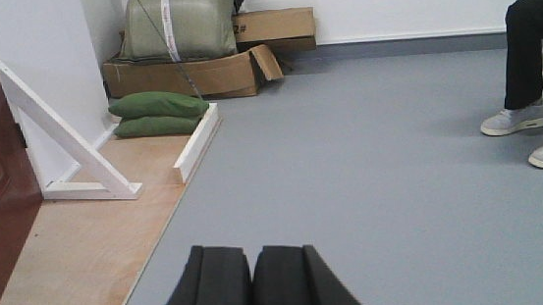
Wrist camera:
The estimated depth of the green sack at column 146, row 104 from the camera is 2331 mm.
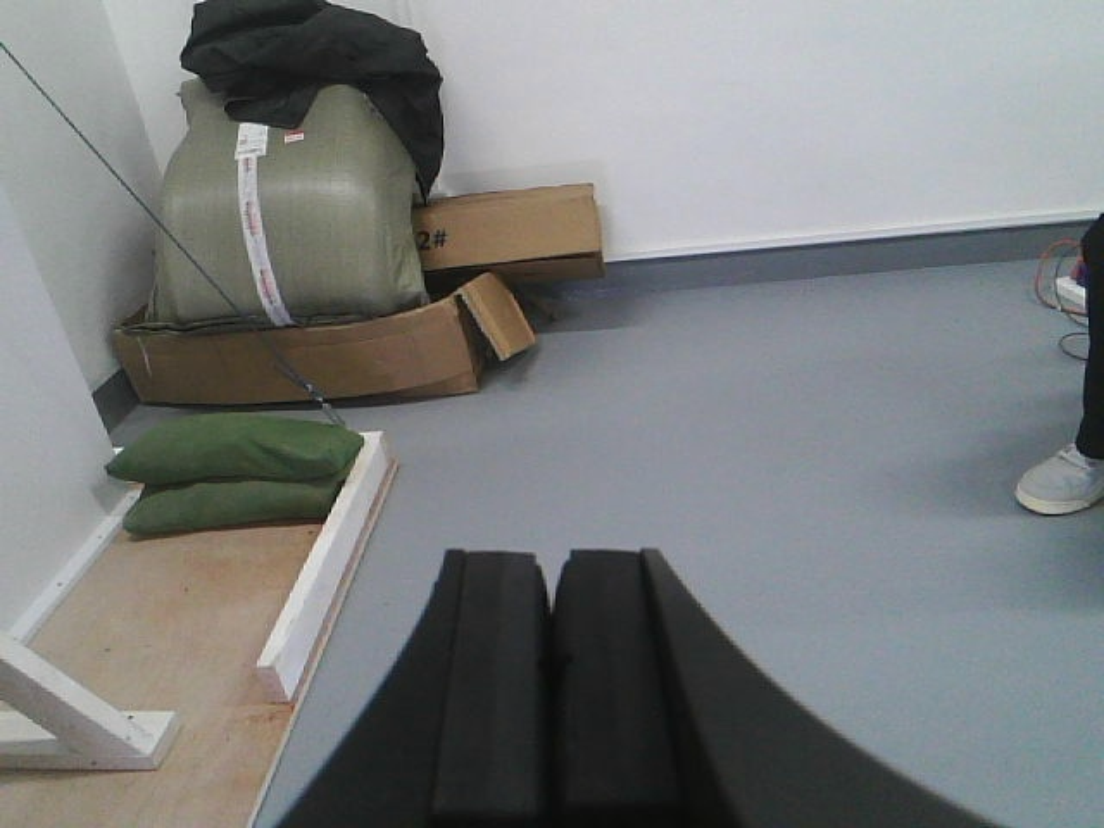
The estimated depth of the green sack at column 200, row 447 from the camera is 1652 mm.
